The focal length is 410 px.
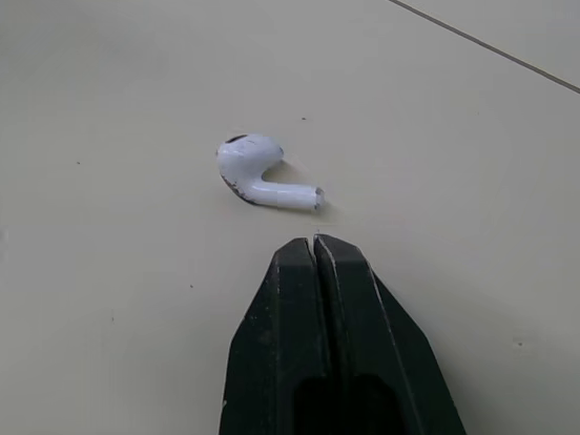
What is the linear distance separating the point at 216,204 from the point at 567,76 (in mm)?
132

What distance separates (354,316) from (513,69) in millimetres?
128

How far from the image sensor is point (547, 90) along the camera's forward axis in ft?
0.47

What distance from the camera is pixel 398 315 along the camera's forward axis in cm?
6.8

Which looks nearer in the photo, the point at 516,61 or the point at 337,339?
the point at 337,339

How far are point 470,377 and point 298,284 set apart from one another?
4.9 centimetres

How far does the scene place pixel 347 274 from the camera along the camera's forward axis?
0.07 metres

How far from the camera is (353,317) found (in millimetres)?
66

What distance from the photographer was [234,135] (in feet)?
0.42

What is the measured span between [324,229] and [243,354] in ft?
0.18

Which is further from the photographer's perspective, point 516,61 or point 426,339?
point 516,61

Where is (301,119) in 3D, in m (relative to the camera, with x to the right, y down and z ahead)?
(0.004, -0.032, 0.133)

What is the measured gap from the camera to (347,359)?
0.06 m

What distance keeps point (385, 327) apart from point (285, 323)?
16 millimetres

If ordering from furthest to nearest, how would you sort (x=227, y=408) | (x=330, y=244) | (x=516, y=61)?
(x=516, y=61)
(x=330, y=244)
(x=227, y=408)

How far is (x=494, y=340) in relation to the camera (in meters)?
0.10

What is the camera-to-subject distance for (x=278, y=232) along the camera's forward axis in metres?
0.11

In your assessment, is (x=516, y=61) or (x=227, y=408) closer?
(x=227, y=408)

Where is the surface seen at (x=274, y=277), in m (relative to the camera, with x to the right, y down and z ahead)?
(-0.003, 0.011, 0.075)

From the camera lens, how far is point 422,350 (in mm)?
64

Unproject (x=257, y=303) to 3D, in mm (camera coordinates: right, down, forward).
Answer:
(-6, 15, 72)

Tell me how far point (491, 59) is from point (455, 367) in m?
0.12

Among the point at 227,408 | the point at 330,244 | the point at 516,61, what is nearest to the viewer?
the point at 227,408
